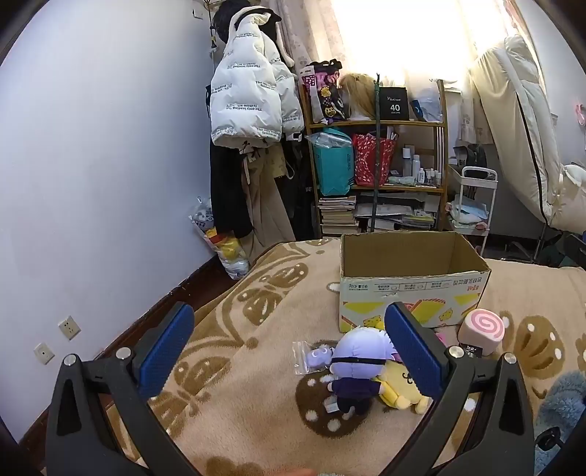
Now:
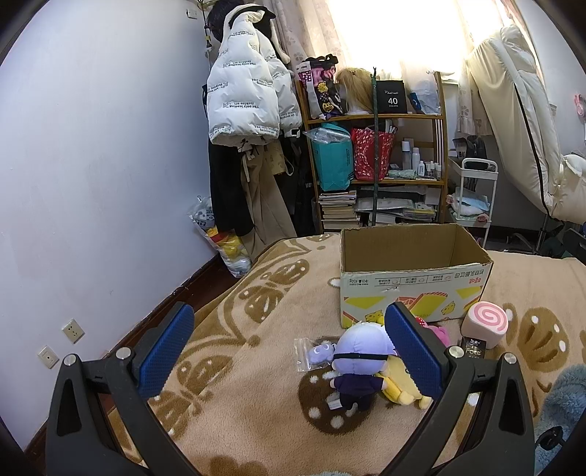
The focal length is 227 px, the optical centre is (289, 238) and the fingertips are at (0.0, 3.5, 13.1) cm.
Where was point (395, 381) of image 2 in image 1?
[392, 386]
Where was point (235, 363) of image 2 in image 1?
[233, 364]
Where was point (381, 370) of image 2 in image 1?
[378, 374]
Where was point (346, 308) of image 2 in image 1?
[344, 312]
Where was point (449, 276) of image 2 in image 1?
[447, 283]
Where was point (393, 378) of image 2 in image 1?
[390, 383]
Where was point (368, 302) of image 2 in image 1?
[367, 308]
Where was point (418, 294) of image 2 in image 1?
[417, 300]
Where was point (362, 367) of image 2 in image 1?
[360, 371]
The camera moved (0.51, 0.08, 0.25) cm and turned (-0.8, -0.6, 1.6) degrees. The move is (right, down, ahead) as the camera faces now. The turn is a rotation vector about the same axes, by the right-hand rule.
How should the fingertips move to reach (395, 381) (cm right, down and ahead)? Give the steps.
Same point in image 1: (392, 386)
Lens distortion: too large to triangulate
Depth ~ 21.6 cm
Right of the camera ~ 13.1 cm
Down from the camera ~ 17.6 cm
From the fingertips = (right, down, depth) - fingertips = (13.1, 17.6, 21.6) - (0.0, 3.5, 13.1) = (13.1, 14.1, 8.5) cm
Is that point where the fingertips would close? no
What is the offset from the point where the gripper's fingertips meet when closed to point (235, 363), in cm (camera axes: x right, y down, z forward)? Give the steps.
Same point in image 1: (233, 364)
Lens distortion: too large to triangulate
Depth ~ 31.1 cm
Right of the camera ~ -8.6 cm
Down from the camera ~ 19.6 cm
From the fingertips = (right, down, depth) - fingertips = (-8.6, 19.6, 31.1) - (0.0, 3.5, 13.1) = (-8.6, 16.1, 18.0) cm
Is that point where the fingertips would close? no
